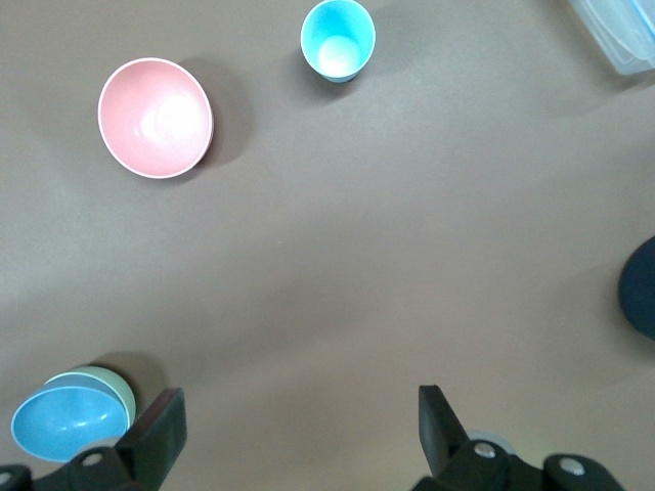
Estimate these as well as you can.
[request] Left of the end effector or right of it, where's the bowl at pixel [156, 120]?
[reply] Left.
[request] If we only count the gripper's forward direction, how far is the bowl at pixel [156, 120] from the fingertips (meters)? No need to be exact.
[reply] 0.36 meters.
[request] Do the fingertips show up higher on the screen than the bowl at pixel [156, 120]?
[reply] No.
